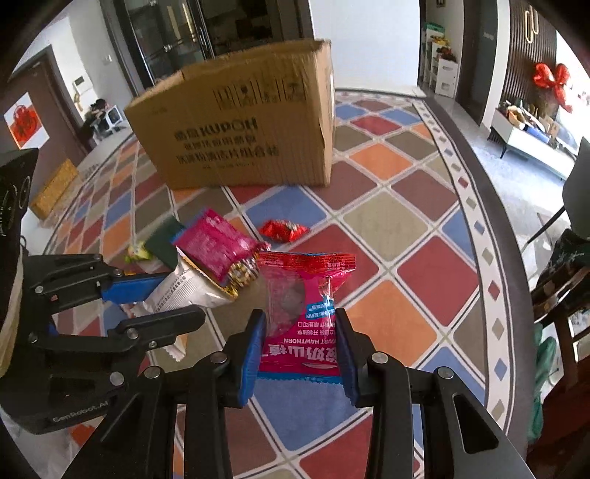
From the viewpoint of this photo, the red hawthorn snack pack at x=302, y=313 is 4.1 inches away.
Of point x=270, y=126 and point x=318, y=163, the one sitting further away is point x=318, y=163.
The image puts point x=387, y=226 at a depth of 8.2 inches.
